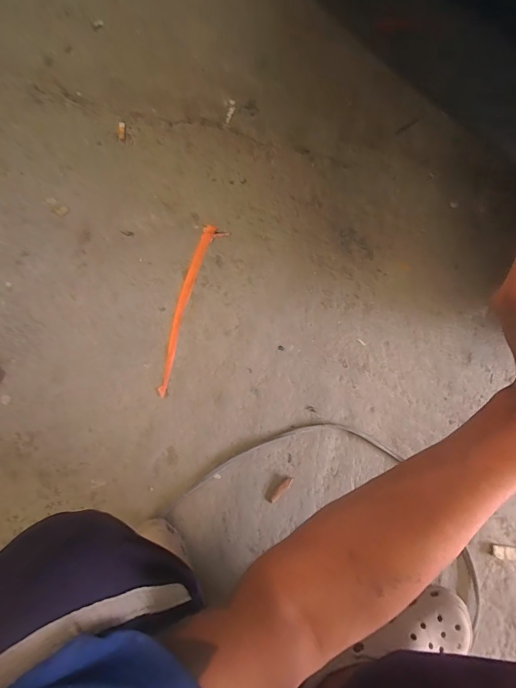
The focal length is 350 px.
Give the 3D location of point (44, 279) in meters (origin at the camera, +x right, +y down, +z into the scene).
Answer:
(-0.408, -0.122, 0.667)

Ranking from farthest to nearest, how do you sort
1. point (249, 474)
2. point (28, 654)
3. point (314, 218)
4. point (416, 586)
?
1. point (314, 218)
2. point (249, 474)
3. point (416, 586)
4. point (28, 654)

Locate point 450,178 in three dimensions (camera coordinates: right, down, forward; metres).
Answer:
(0.377, -0.325, 0.685)

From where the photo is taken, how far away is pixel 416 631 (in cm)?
51.7

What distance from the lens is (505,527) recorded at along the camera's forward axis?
58.8cm

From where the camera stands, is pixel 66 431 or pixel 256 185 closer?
pixel 66 431

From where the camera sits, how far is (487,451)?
0.230 metres

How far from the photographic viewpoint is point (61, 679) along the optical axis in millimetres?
178

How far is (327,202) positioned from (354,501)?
58.0 centimetres

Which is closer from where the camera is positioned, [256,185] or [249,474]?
[249,474]

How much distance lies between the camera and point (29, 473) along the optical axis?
635 mm

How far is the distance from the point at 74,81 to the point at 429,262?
2.656 ft

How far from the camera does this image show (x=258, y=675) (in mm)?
204

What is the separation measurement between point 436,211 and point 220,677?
0.762m

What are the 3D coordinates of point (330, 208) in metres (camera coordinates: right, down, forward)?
(0.142, -0.267, 0.686)

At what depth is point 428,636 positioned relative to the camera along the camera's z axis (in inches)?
20.27

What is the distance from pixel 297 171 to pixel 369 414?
490 mm

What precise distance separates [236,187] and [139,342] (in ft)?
1.176

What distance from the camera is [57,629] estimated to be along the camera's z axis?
19.1 centimetres

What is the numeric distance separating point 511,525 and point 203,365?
590mm

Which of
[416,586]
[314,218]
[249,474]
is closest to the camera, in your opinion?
[416,586]

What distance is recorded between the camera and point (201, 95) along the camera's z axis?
0.706m
